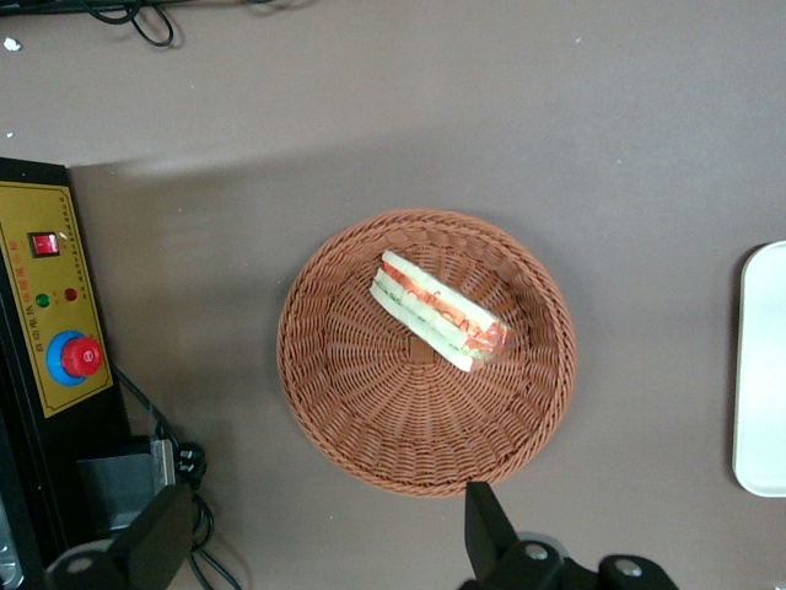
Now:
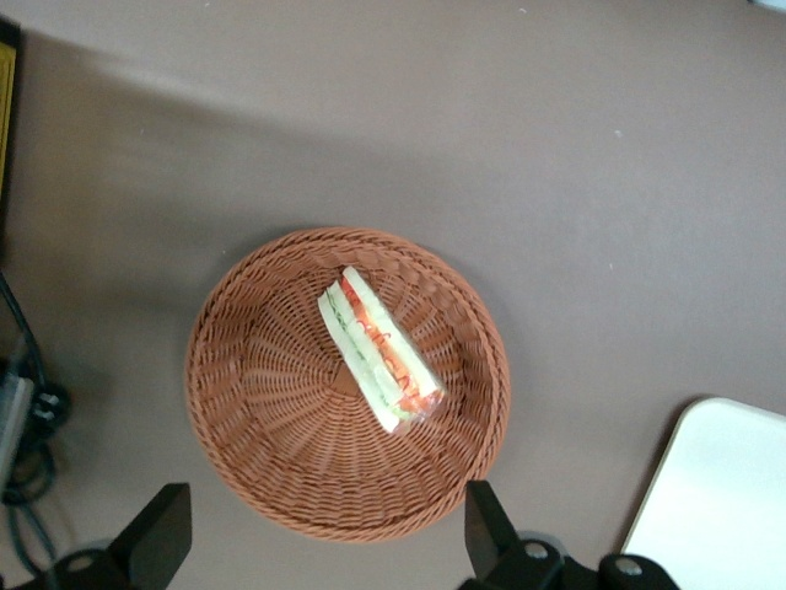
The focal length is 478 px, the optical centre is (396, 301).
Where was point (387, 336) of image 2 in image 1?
[437, 294]
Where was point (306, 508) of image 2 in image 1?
[426, 474]
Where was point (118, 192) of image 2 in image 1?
[179, 266]
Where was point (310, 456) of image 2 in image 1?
[413, 430]
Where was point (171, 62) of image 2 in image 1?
[182, 144]
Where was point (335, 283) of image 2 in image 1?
[379, 270]
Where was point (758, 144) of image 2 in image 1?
out of view
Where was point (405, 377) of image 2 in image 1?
[464, 321]
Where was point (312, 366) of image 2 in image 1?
[387, 350]
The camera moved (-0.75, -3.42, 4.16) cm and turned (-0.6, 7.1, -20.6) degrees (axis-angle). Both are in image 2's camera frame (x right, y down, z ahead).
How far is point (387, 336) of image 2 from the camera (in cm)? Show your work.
In image 1: (437, 294)
Lens distortion: small
With the camera's turn undone = (437, 294) rotated by (0.6, -7.1, 20.6) degrees = (380, 293)
Parallax in y = 293 - 336 = -43 px
Pixels from centre = 293 - 301 = -8 px
Depth = (focal length * move down - pixels from centre * move ahead) / parallax = (478 * (-3.42) - (-8) * 4.16) / (-43) = (-1634.76 - (-33.28)) / (-43) = -1601.48 / (-43) = 37.2 cm
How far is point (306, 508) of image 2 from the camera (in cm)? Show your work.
In image 1: (426, 474)
Lens distortion: small
With the camera's turn undone = (426, 474) rotated by (0.6, -7.1, 20.6) degrees = (306, 459)
Parallax in y = 459 - 508 = -49 px
Pixels from centre = 459 - 301 = 158 px
Depth = (focal length * move down - pixels from centre * move ahead) / parallax = (478 * (-3.42) - 158 * 4.16) / (-49) = (-1634.76 - 657.28) / (-49) = -2292.04 / (-49) = 46.8 cm
